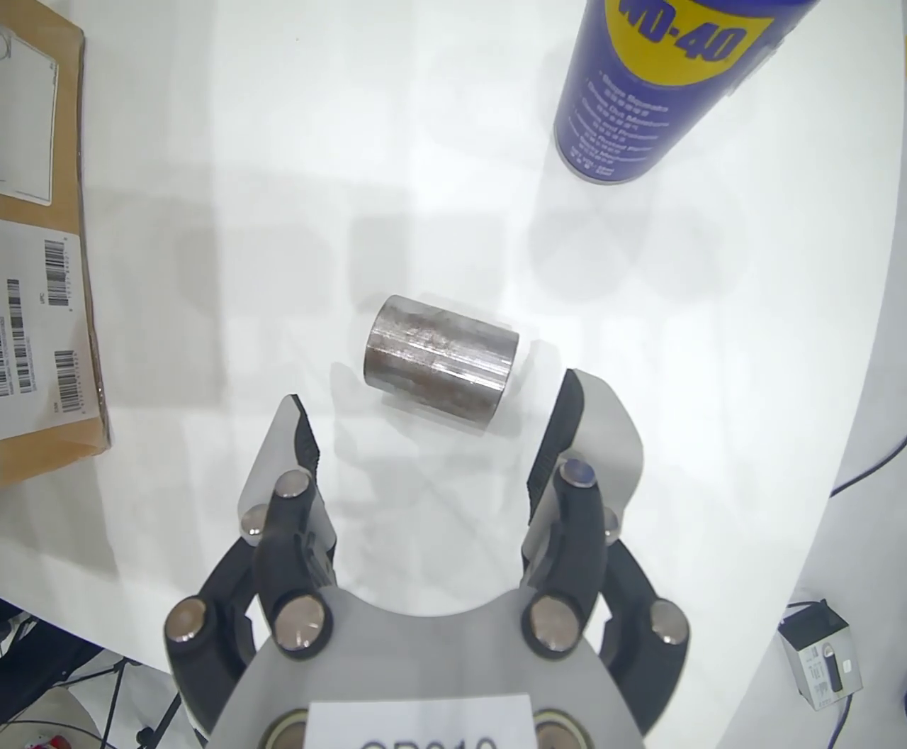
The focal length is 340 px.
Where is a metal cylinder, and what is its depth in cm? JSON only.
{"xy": [441, 370], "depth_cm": 11.8}
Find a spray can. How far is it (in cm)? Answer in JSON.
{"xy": [660, 84], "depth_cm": 7.3}
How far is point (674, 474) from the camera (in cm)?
14.6
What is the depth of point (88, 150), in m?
0.16
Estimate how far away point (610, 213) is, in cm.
13.2
